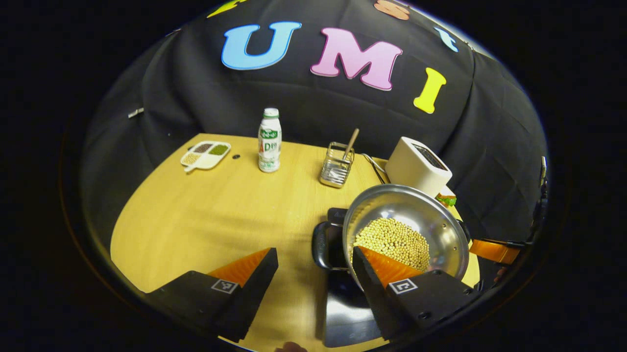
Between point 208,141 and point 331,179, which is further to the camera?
point 208,141

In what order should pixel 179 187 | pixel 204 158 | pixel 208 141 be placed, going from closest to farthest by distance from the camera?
pixel 179 187, pixel 204 158, pixel 208 141

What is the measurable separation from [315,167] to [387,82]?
1.782 feet

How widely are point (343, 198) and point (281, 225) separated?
0.188 m

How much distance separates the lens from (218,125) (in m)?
0.586

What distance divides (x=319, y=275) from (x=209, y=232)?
0.244m

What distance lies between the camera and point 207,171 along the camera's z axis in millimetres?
406

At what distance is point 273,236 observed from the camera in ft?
0.968

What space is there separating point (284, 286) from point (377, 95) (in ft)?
2.620

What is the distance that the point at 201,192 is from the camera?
341 millimetres

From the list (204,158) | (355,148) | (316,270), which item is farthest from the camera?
(355,148)

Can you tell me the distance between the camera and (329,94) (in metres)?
0.564

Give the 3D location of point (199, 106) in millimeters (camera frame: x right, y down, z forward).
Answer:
(-519, -376, 494)

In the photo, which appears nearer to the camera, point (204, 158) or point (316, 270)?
point (316, 270)

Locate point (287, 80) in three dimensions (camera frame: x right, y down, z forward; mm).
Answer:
(-105, -454, 509)

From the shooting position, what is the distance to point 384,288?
65mm

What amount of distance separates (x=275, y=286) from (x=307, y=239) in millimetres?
131

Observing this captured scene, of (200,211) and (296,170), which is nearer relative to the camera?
(200,211)

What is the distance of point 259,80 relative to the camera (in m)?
0.492

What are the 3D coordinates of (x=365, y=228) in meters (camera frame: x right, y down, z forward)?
(0.098, 0.105, 0.271)

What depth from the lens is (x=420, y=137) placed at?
70.9cm

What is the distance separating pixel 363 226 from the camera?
27.3 centimetres

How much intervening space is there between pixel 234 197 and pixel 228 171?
124 millimetres
